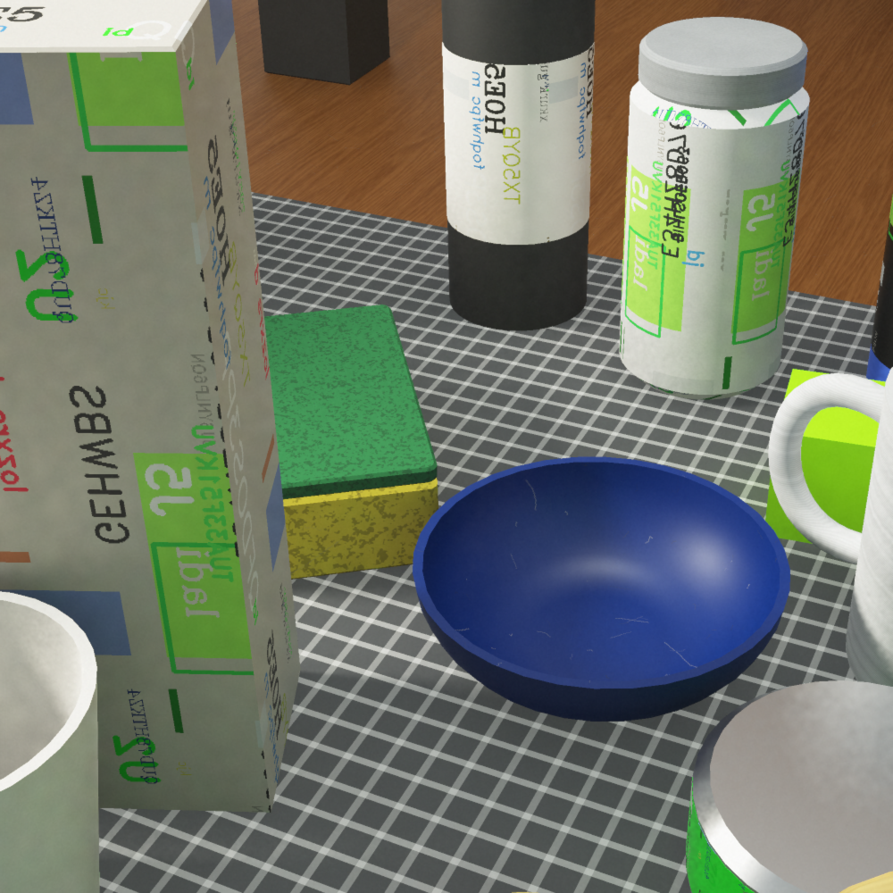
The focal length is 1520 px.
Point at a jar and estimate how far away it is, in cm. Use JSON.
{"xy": [712, 204], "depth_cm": 53.8}
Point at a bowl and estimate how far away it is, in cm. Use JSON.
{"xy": [600, 586], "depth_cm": 48.9}
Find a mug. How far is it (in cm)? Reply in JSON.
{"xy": [830, 535], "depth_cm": 47.3}
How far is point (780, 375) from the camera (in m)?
0.603
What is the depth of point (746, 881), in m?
0.353
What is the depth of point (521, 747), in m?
0.435
